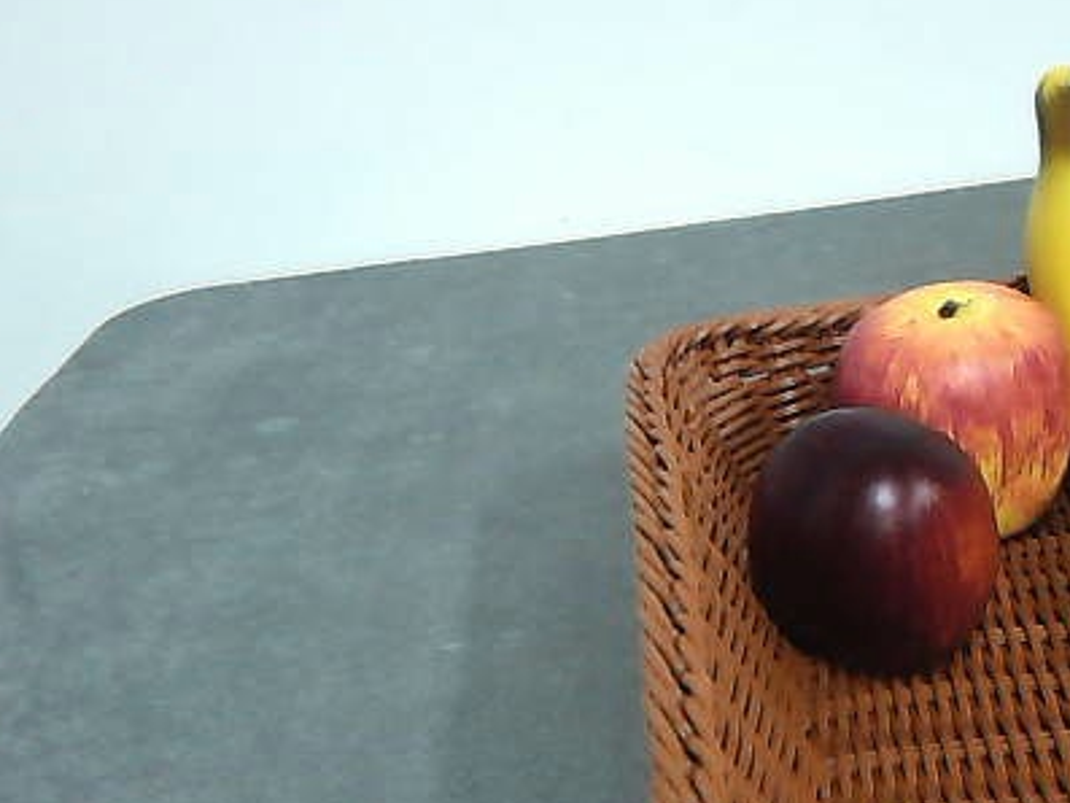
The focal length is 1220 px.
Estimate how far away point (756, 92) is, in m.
0.667
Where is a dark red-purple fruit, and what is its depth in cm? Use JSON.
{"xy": [874, 521], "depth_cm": 29.4}
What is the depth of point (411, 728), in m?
0.337
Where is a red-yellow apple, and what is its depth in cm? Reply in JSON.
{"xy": [958, 354], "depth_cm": 33.1}
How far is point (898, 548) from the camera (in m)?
0.294
